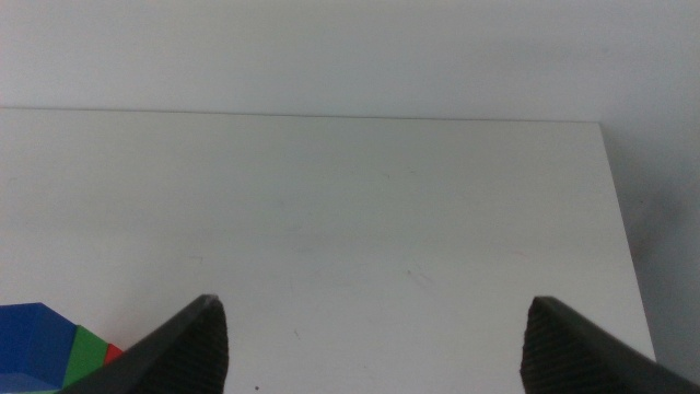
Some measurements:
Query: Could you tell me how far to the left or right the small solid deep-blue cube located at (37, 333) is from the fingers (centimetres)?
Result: left: 24.3 centimetres
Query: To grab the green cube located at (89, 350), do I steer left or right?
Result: left
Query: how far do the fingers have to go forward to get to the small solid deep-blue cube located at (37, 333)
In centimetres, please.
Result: ~21.5 centimetres
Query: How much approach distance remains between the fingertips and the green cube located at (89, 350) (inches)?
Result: ~9.8 inches
